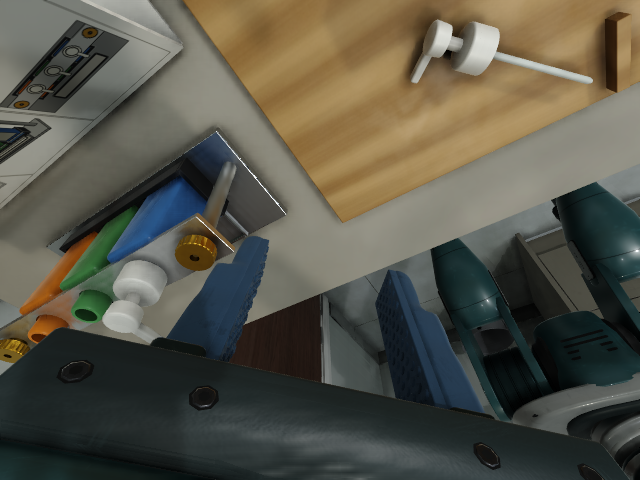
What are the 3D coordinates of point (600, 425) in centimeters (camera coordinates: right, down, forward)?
(42.0, 27.8, 49.0)

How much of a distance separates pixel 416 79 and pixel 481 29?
2.15 inches

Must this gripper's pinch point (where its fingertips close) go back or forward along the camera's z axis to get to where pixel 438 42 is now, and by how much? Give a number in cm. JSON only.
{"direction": "forward", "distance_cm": 8.7}

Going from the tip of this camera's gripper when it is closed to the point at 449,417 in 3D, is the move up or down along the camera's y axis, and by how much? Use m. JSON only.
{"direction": "down", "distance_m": 0.019}

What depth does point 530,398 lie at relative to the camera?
1.865ft

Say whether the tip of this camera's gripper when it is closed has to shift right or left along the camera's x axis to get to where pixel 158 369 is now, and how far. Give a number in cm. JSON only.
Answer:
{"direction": "left", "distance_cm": 3.0}

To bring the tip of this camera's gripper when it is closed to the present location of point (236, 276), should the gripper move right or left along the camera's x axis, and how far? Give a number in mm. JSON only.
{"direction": "left", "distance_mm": 30}

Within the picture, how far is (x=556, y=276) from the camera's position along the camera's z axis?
49.37 inches

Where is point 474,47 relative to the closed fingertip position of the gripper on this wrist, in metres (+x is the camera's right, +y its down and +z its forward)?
(0.110, -0.154, 0.085)

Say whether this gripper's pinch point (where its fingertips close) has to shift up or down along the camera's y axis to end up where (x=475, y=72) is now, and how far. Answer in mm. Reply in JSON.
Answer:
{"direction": "up", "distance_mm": 145}

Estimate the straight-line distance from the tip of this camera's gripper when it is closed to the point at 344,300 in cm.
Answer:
163.9

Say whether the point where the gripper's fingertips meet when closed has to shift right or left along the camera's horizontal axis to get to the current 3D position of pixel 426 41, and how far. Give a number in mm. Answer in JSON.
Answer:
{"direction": "right", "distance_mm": 80}

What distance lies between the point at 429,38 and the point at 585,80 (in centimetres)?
13.7

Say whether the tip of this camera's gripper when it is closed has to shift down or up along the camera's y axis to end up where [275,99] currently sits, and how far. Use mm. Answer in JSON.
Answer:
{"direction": "up", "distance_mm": 139}

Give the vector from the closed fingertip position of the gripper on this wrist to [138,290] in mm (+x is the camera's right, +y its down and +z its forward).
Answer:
(-135, 22, 89)

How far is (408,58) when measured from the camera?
0.270 m

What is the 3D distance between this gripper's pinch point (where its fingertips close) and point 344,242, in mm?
263

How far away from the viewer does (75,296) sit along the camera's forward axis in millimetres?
280

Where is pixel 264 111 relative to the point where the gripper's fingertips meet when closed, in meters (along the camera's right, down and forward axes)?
(-0.052, -0.131, 0.144)

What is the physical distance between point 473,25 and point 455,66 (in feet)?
0.090
